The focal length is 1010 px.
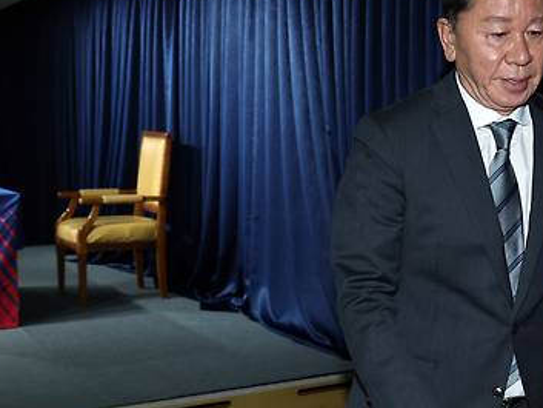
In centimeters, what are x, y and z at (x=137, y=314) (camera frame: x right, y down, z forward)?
(-70, 58, 529)

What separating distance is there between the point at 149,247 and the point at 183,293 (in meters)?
0.34

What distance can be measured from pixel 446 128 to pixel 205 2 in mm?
4673

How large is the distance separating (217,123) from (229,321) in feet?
4.18

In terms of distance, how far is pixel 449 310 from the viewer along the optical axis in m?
1.36

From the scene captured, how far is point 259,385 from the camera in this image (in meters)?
3.69

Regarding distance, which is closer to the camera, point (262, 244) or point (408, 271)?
point (408, 271)

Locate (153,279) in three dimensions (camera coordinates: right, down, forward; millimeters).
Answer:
(-765, 487, 6516)

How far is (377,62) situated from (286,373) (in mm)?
1330

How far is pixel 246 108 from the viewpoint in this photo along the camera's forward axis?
543 cm

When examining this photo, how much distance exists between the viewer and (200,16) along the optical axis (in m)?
5.97

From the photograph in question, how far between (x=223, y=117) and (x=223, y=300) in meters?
1.03

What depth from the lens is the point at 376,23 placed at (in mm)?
4184

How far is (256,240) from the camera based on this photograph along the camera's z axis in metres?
5.34

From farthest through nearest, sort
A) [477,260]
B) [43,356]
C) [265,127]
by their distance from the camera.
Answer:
[265,127] → [43,356] → [477,260]

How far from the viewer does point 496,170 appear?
1394mm

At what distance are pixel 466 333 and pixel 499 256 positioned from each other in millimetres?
112

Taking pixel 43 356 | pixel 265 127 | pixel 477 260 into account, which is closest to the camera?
pixel 477 260

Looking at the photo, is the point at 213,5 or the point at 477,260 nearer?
the point at 477,260

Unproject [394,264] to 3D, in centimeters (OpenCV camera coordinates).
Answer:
(16, 8, 134)

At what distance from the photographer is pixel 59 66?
863cm

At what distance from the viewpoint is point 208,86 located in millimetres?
5873

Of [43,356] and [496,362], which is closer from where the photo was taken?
[496,362]
